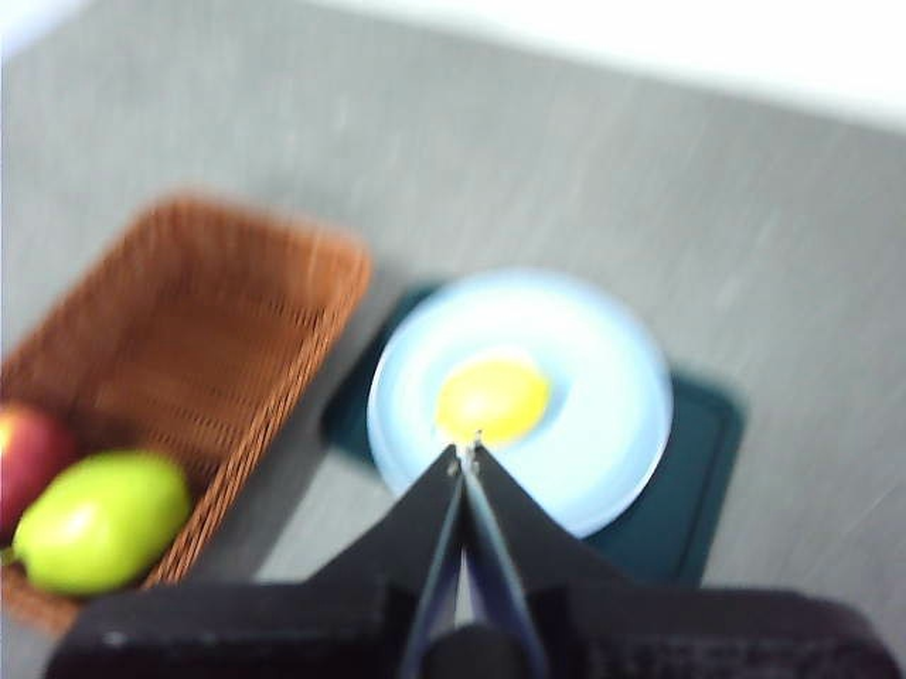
Scanning the image like a line of Arabic text, which would you come to first, the lemon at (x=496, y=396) or the yellow-green fruit at (x=111, y=512)?
The lemon
Moving from the lemon to the yellow-green fruit at (x=111, y=512), does the horizontal pixel coordinate increase?
No
Reading the photo row by row from the bottom, which of the lemon or the yellow-green fruit at (x=111, y=512) would you reach first?
The yellow-green fruit
If this photo were rotated 90 degrees counterclockwise, would the wicker basket at (x=184, y=350) end up nearer the bottom or top?
Bottom
Say the wicker basket at (x=184, y=350) is blown leftward. Does it drift toward the edge or the middle of the image?
The edge
Is it false that the light blue plate at (x=589, y=456) sits right of the photo's centre?
No
